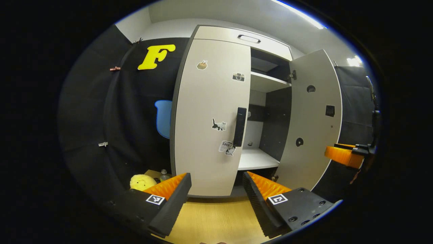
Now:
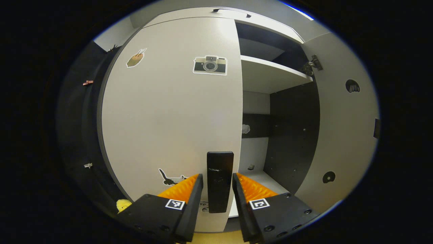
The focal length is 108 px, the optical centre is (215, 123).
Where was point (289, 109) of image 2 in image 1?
[276, 103]
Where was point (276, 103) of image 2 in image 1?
[269, 99]
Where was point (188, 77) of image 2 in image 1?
[229, 82]
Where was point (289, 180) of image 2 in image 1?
[276, 151]
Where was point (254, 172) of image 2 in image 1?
[252, 148]
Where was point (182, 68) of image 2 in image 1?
[228, 77]
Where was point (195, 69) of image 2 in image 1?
[233, 78]
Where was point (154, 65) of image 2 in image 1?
[214, 72]
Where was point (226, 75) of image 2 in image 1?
[244, 82]
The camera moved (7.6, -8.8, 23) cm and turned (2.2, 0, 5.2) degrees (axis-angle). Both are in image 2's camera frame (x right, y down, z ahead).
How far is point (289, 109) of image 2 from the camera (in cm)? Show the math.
Same point in image 1: (276, 103)
Lens distortion: too large to triangulate
Estimated depth ≈ 33.2 cm
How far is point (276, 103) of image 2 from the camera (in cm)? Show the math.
Same point in image 1: (269, 99)
Lens distortion: too large to triangulate
Estimated depth ≈ 40.7 cm
